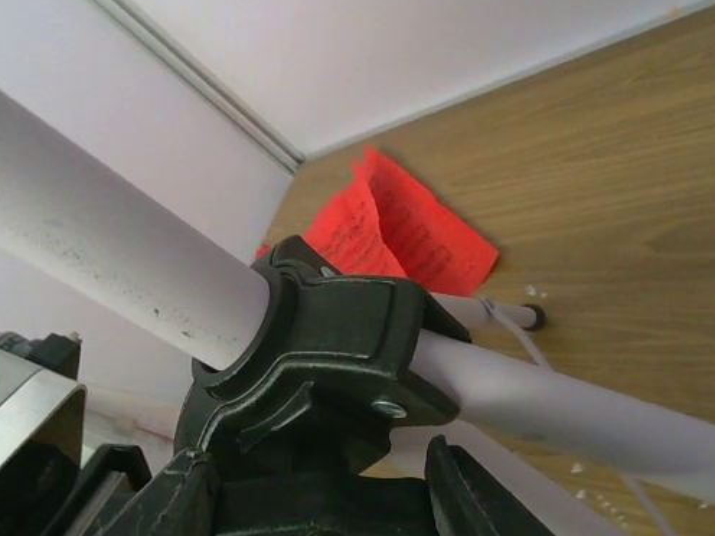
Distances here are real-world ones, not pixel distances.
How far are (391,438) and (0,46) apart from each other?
750 mm

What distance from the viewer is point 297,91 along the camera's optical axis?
2.533 feet

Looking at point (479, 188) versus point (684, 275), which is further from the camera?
point (479, 188)

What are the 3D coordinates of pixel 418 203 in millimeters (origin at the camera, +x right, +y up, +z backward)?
(60, 64, -571)

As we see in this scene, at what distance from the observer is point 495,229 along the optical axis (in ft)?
1.605

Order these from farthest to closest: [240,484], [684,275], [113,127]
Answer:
[113,127] > [684,275] > [240,484]

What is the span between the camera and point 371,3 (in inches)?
23.84

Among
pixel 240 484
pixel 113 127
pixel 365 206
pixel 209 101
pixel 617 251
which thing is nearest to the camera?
pixel 240 484

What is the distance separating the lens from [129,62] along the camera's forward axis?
29.60 inches

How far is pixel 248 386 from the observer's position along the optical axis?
92 millimetres

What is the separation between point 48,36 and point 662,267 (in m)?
0.720

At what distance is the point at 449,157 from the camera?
600mm

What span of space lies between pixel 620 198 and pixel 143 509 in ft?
1.379

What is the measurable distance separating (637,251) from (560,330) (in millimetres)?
72

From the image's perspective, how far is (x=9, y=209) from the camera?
7.2 centimetres

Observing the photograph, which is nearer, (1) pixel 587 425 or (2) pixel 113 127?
(1) pixel 587 425

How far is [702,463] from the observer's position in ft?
0.312

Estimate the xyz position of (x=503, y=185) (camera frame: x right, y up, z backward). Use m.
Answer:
(0.130, 0.074, -0.515)

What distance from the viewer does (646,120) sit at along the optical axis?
0.444 metres

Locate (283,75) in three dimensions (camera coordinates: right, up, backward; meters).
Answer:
(-0.100, 0.256, -0.753)

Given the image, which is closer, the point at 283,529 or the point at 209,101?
the point at 283,529

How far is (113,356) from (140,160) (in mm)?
264

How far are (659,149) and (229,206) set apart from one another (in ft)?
1.906
